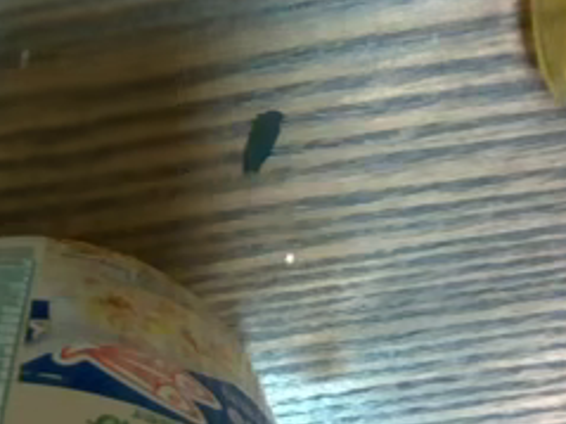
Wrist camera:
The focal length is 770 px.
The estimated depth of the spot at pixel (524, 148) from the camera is 114 millimetres.
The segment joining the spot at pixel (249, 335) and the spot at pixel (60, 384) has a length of 53 millimetres.
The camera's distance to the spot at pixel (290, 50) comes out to 102 millimetres.
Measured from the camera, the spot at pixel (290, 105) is 104 millimetres away.
